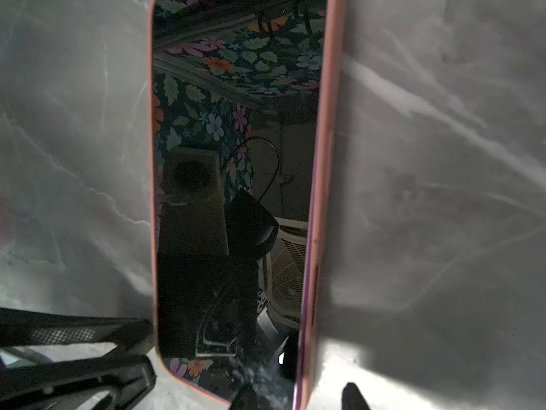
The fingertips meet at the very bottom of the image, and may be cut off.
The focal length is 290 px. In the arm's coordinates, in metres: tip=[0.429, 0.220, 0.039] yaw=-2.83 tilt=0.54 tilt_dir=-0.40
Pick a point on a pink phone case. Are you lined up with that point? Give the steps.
Pink phone case: at (335, 5)
Going straight down, the gripper lands at: (306, 373)
Gap right in the picture ≈ 0.010 m
Gap up in the picture ≈ 0.115 m
Picture right, in the arm's axes = (cos(yaw), sin(yaw)) = (cos(-2.83), sin(-2.83)) = (-0.952, -0.307)
Picture up, in the arm's axes = (-sin(yaw), cos(yaw)) = (0.307, -0.952)
Move = gap right · picture right + gap up · picture up = 0.010 · (-0.952, -0.307) + 0.115 · (0.307, -0.952) = (0.026, -0.113) m
Target = tip + move = (0.429, 0.220) + (0.026, -0.113) = (0.455, 0.107) m
Length of the move = √(0.026² + (-0.113)²) = 0.116 m
Lined up (within 0.02 m)? 0.116 ≥ 0.02, so no
